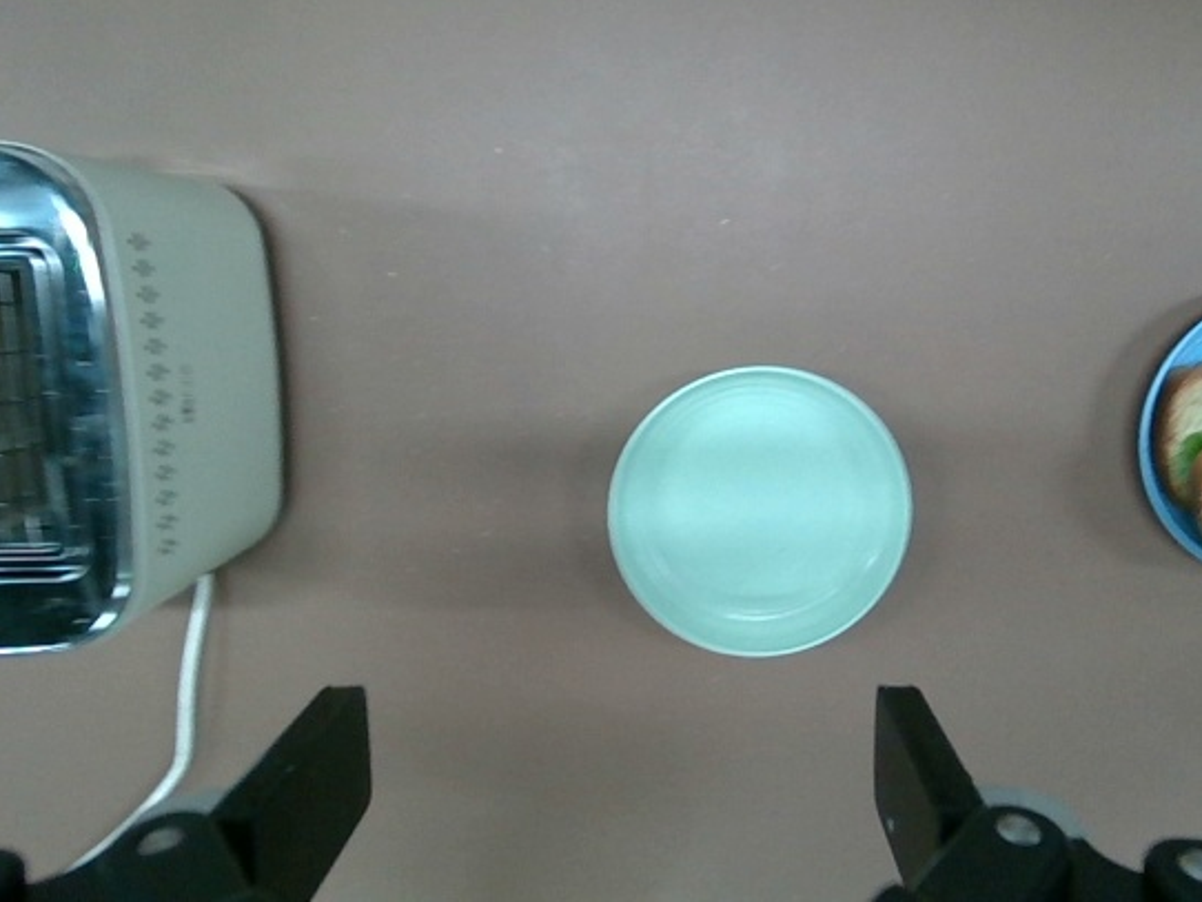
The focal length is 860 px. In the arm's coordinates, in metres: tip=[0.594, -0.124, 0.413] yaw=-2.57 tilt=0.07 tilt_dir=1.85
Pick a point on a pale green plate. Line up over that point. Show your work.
Pale green plate: at (759, 510)
Where the gripper would land: (676, 376)
Error right in the picture ≈ 0.055 m
Error up in the picture ≈ -0.094 m
Picture right, in the arm's axes = (cos(yaw), sin(yaw)) = (cos(-2.57), sin(-2.57)) = (-0.841, -0.541)
Picture up, in the arm's axes = (-sin(yaw), cos(yaw)) = (0.541, -0.841)
Move = error right × picture right + error up × picture up = 0.055 × (-0.841, -0.541) + (-0.094) × (0.541, -0.841) = (-0.097, 0.049) m
Target = tip + move = (0.594, -0.124) + (-0.097, 0.049) = (0.497, -0.075) m
Distance to move = √((-0.097)² + 0.049²) = 0.109 m
Lined up to begin with (within 0.02 m)? 0.109 ≥ 0.02, so no
